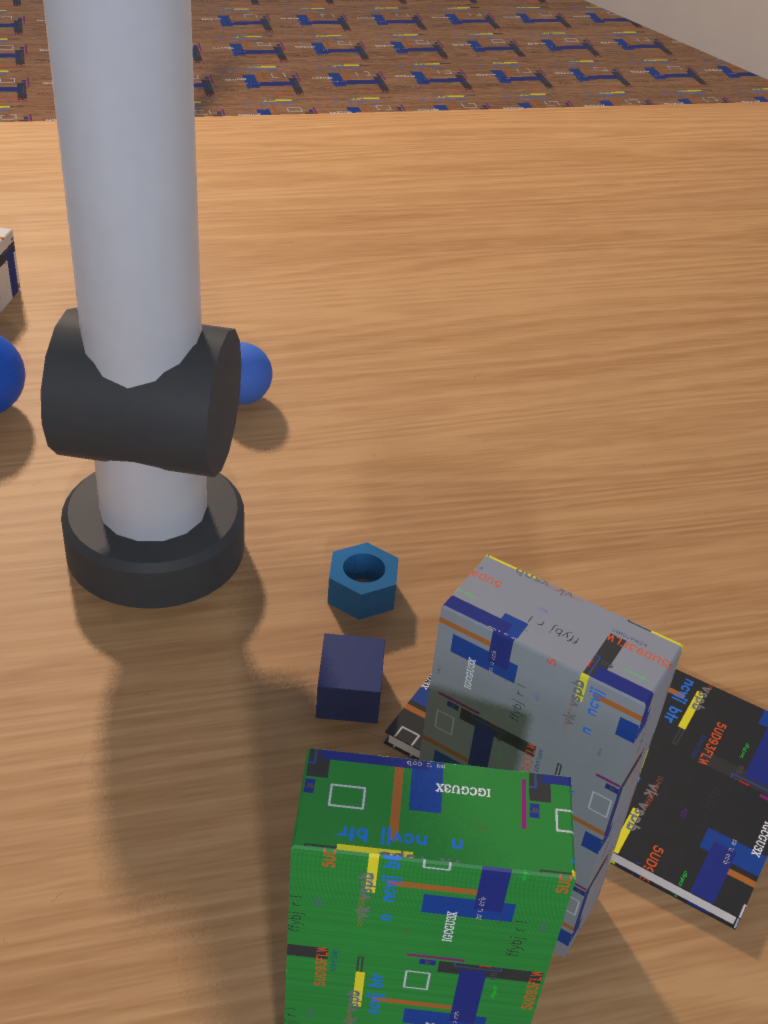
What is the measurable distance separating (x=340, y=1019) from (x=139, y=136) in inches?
14.45

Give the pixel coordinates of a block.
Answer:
[350, 678]

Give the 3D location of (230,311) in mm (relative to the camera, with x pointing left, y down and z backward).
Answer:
(119, -155, -931)

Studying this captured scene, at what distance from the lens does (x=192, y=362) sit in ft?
1.99

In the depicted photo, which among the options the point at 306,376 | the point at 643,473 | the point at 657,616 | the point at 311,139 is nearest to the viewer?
the point at 657,616

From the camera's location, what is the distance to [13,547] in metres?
0.71

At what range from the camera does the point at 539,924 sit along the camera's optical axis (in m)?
0.39

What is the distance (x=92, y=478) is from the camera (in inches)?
27.99

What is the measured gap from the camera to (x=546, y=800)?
39.0cm

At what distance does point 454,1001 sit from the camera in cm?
42.2

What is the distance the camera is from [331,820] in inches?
14.89

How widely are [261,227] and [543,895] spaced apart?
2.536 feet

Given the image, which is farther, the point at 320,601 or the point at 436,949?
the point at 320,601

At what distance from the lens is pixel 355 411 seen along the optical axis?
84.2 cm

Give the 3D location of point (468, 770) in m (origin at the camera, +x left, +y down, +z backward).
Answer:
(-0.028, 0.085, -0.397)

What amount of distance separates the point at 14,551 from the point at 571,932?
387mm

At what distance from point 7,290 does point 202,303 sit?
0.478 ft

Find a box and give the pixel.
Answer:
(549,703)

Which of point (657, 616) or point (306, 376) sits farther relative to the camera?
point (306, 376)
